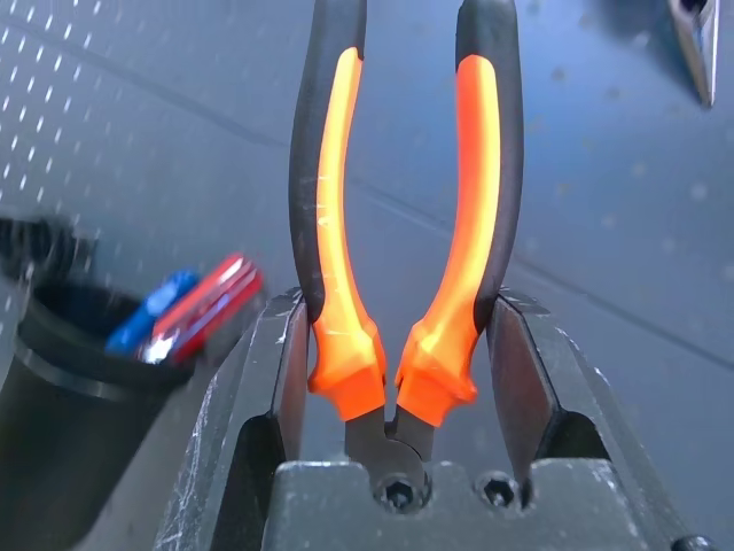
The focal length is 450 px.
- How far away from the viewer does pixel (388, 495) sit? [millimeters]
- The camera is 68 millimeters from pixel (388, 495).
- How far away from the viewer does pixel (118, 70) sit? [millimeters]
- The camera is 334 millimeters from pixel (118, 70).
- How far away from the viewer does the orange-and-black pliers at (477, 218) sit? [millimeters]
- The camera is 121 millimeters from the orange-and-black pliers at (477, 218).
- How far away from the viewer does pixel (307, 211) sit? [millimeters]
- The camera is 121 millimeters from pixel (307, 211).
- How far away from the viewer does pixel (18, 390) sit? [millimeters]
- The camera is 205 millimeters from pixel (18, 390).
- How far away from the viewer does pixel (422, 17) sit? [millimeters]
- The camera is 237 millimeters from pixel (422, 17).
